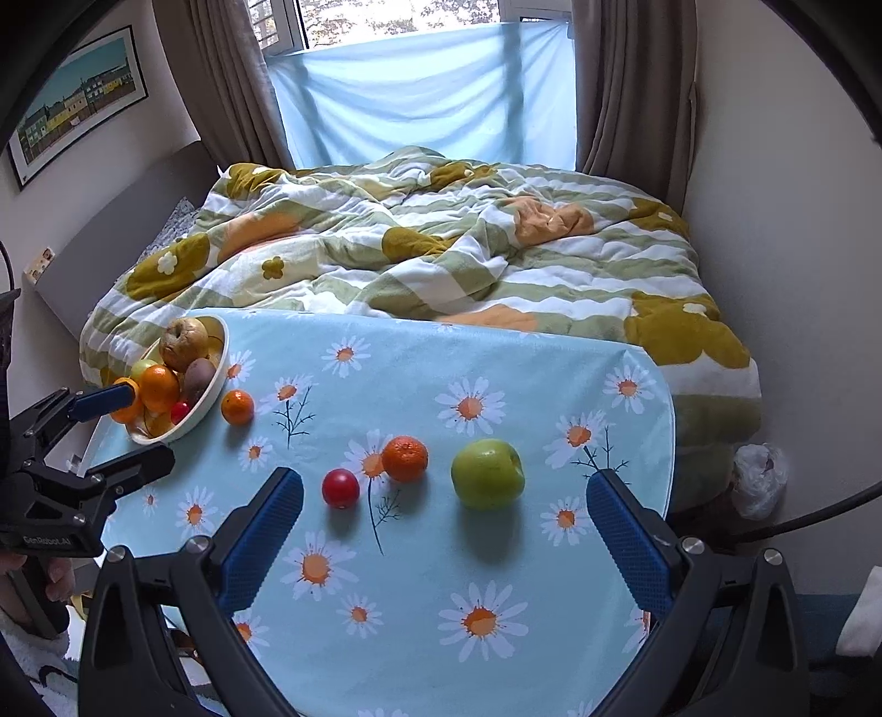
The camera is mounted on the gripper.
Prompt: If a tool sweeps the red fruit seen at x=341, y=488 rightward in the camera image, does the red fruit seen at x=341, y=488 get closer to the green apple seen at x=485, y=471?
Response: yes

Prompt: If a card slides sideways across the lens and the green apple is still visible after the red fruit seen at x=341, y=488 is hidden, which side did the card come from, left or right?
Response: left

